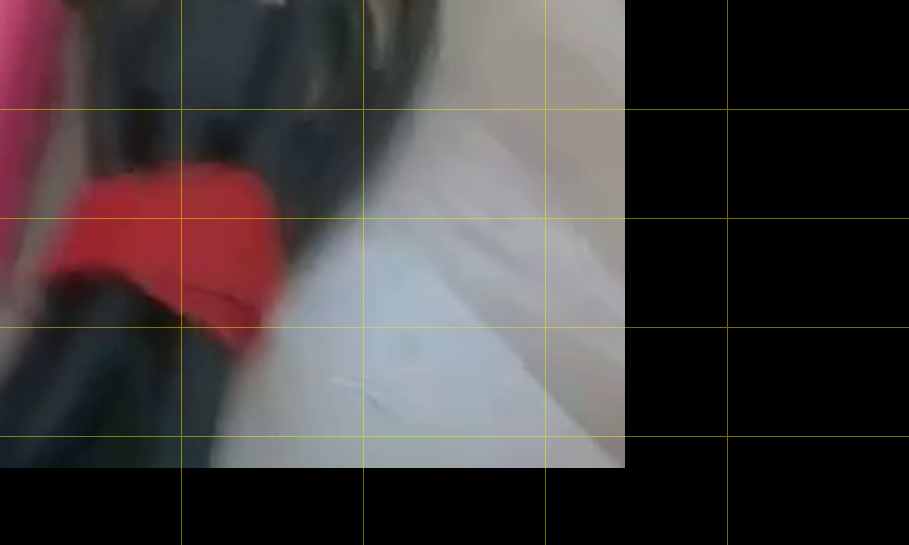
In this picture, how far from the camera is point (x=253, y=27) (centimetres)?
14
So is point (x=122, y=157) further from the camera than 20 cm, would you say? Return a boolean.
false
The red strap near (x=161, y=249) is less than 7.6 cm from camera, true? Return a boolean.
false
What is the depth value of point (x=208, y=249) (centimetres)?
12
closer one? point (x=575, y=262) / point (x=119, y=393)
point (x=119, y=393)
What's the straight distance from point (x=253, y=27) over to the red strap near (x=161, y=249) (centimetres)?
3
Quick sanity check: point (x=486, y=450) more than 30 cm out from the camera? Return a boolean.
false
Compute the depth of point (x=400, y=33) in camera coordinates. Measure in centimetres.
15
